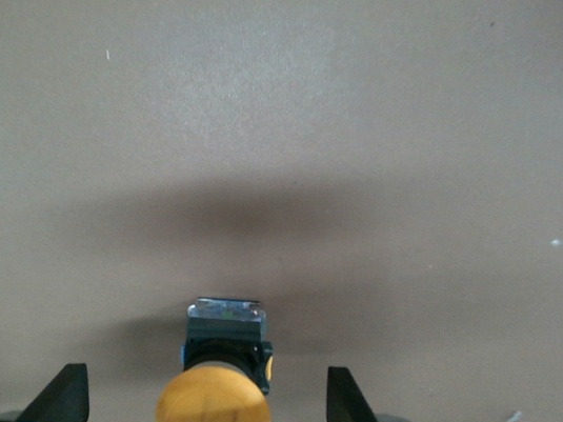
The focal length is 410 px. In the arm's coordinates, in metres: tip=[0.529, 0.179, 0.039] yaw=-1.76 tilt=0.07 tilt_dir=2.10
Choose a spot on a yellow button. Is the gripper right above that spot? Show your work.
Yellow button: at (215, 417)
Going straight down, the gripper lands at: (211, 377)
Gap right in the image ≈ 0.004 m
Gap up in the image ≈ 0.002 m
Image right, in the arm's axes = (cos(yaw), sin(yaw)) = (cos(-1.76), sin(-1.76)) = (-0.188, -0.982)
Image up, in the arm's axes = (-sin(yaw), cos(yaw)) = (0.982, -0.188)
Move = gap right * image right + gap up * image up = 0.004 * (-0.188, -0.982) + 0.002 * (0.982, -0.188) = (0.001, -0.004) m
New position = tip + move = (0.529, 0.179) + (0.001, -0.004) = (0.530, 0.175) m
Distance to move = sqrt(0.001^2 + (-0.004)^2) = 0.004 m
Lined up (within 0.02 m)? 0.004 < 0.02, so yes
